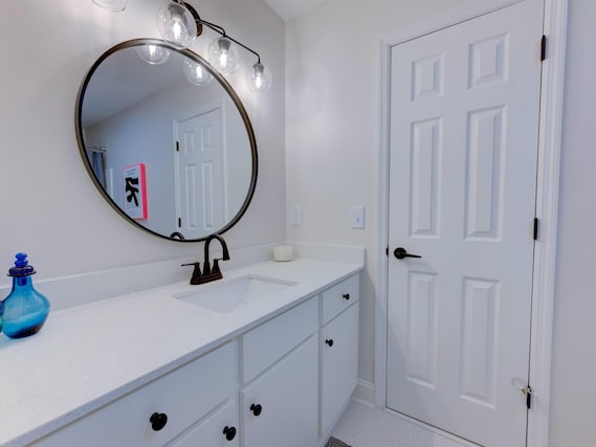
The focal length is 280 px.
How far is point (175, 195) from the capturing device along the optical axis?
1.28 meters

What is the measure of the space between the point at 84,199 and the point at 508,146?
5.78 feet

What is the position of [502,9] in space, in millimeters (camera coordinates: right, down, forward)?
(897, -940, 1229)

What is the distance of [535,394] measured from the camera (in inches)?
49.1

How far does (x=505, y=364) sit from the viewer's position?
131cm

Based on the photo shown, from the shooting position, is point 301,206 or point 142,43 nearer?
point 142,43

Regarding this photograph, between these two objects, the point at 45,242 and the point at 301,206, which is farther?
the point at 301,206

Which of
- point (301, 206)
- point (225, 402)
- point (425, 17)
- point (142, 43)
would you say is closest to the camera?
point (225, 402)

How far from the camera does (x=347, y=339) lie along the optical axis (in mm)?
1503

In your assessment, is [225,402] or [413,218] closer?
[225,402]

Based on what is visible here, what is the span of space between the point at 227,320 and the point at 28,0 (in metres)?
1.19

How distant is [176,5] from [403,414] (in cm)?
229

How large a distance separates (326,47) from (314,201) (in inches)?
37.6

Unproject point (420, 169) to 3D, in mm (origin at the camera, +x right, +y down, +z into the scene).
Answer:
(642, -287, 1461)

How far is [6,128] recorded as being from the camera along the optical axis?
832mm

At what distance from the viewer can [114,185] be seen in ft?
3.50

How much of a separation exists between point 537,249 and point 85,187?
185cm

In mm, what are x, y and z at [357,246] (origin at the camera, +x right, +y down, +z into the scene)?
(358, 139, 1670)

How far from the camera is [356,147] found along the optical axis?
1.64 metres

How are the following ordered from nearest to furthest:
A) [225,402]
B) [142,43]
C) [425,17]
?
[225,402] → [142,43] → [425,17]

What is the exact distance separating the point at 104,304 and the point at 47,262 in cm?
23

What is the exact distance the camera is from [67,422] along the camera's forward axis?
478 mm

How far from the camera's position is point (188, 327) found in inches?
31.9
